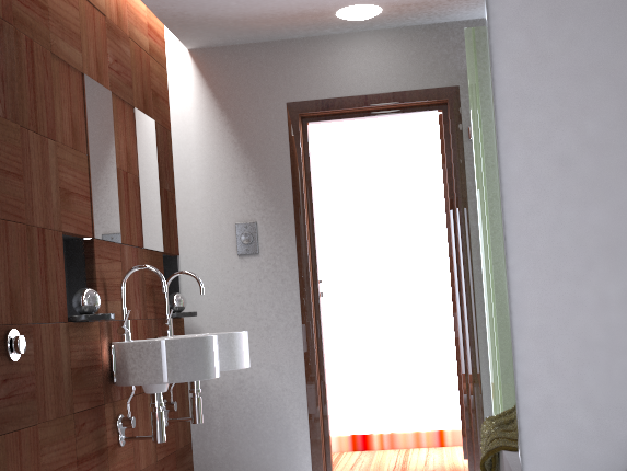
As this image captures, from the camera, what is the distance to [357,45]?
2.38 metres

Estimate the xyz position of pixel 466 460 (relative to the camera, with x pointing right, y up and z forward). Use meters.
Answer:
(0.36, -0.53, 2.27)

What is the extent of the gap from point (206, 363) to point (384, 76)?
819 mm

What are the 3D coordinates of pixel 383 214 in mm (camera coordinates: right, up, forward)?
(168, 50, 2337)

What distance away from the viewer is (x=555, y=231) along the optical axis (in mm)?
2305

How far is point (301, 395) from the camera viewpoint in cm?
233

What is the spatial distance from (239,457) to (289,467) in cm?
13

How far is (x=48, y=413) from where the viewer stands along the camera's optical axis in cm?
240

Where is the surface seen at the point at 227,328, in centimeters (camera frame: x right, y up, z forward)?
(-21, -23, 236)

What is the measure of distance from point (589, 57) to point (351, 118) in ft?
1.89

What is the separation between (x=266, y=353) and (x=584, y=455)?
31.1 inches

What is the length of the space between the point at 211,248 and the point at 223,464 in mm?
531

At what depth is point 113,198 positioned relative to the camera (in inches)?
95.5

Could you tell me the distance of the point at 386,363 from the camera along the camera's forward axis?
7.58ft

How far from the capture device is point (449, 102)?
7.67ft

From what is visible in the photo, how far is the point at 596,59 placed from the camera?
7.62 feet

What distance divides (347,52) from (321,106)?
15 centimetres

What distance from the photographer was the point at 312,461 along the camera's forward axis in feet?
7.60
